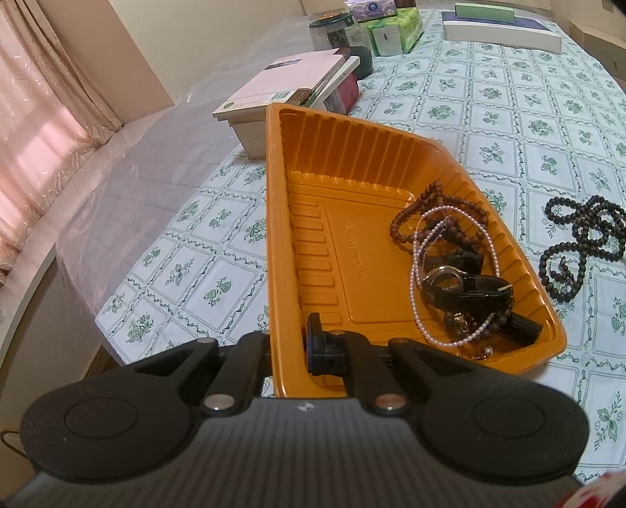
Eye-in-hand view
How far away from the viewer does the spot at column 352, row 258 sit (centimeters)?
It's roughly 23.6 centimeters from the lens.
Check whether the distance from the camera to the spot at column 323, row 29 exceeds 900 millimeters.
No.
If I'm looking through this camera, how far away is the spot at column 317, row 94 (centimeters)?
Somewhere near 39.1 centimeters.
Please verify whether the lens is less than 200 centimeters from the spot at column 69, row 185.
Yes.
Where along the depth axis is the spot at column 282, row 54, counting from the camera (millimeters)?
Around 892 millimeters.
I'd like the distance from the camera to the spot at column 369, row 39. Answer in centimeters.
Close to 60.9 centimeters.
